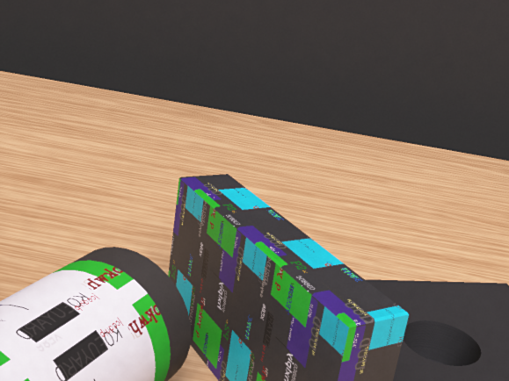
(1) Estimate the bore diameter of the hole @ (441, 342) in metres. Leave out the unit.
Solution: 0.035
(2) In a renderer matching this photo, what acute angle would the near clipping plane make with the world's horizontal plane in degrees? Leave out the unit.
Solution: 69
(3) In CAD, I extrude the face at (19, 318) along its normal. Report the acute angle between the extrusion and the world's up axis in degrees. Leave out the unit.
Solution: 0
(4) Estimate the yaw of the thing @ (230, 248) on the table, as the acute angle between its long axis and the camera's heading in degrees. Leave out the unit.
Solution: 33
